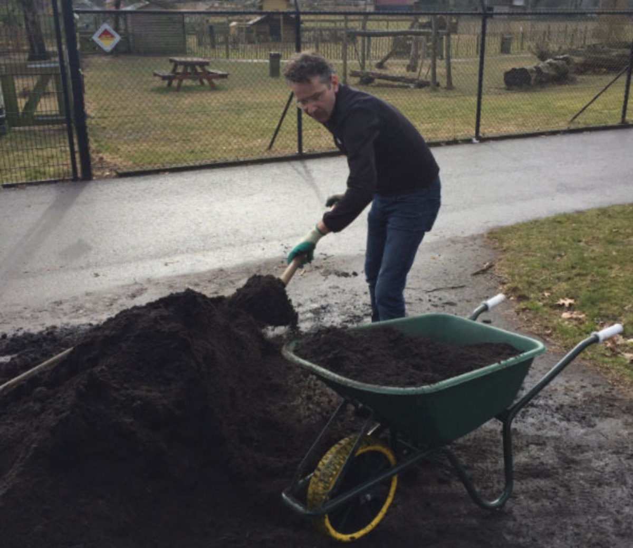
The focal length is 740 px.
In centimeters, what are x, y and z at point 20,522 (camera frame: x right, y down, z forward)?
(-115, 97, 289)

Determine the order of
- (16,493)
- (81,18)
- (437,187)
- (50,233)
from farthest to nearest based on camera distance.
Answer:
(81,18)
(50,233)
(437,187)
(16,493)

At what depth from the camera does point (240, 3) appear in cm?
5194

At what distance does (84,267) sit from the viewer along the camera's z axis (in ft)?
22.5

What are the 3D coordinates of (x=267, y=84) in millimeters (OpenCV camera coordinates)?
(-1377, -5360, 21000)

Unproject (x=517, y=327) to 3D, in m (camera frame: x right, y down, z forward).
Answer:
(1.49, 0.40, 5.49)

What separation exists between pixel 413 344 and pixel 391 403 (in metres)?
0.60

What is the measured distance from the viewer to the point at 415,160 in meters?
4.14

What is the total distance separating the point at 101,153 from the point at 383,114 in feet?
29.0

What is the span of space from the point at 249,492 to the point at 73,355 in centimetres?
113

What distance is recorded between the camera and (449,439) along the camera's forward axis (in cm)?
308

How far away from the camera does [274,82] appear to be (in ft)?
68.8

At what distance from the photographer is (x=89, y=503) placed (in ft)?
9.86

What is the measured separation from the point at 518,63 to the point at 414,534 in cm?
2223

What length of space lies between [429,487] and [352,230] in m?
4.57

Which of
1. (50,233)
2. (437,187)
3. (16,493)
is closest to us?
(16,493)

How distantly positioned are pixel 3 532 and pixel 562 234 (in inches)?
242

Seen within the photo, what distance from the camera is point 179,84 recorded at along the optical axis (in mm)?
18953

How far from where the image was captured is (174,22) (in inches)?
1122

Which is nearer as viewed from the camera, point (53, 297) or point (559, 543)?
point (559, 543)

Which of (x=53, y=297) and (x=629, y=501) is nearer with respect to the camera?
(x=629, y=501)

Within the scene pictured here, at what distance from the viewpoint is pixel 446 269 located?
22.0 ft

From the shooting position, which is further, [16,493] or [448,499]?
[448,499]
